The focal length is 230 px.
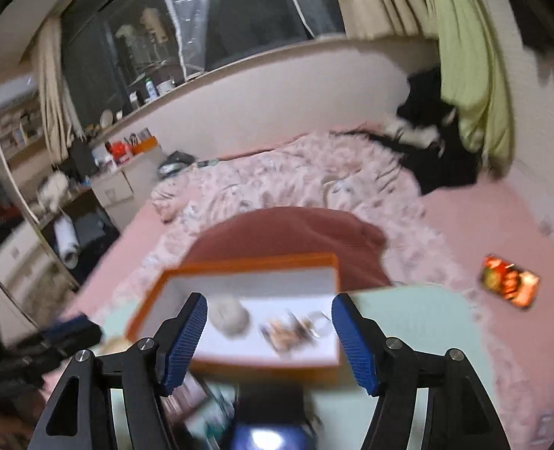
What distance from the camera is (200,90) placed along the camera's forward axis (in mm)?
1139

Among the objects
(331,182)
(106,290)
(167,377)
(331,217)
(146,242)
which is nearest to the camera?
(167,377)

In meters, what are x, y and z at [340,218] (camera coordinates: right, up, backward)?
(0.094, 0.011, -0.337)

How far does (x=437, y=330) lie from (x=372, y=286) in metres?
0.10

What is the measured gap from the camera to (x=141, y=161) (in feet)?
3.95

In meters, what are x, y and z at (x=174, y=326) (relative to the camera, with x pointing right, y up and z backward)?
(-0.041, -0.040, -0.080)

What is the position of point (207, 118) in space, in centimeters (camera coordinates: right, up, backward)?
(-40.5, 64.0, -123.7)

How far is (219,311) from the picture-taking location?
266mm

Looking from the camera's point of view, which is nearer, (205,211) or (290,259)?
(290,259)

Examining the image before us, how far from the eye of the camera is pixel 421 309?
21.7 centimetres

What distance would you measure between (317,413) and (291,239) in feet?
0.73

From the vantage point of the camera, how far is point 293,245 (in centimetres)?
31.3

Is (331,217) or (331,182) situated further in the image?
(331,182)

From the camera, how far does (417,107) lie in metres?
0.86

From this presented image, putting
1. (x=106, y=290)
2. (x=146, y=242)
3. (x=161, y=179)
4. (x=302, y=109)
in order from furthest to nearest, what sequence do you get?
(x=161, y=179)
(x=302, y=109)
(x=146, y=242)
(x=106, y=290)

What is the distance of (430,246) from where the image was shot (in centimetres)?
41.9

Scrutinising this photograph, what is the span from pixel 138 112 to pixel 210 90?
560 millimetres

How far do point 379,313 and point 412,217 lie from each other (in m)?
0.41

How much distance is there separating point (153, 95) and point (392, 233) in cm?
152.1

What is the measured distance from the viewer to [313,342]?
225mm

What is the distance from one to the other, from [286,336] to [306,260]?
0.09 m

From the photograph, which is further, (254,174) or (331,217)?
(254,174)

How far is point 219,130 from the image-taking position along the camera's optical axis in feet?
4.20
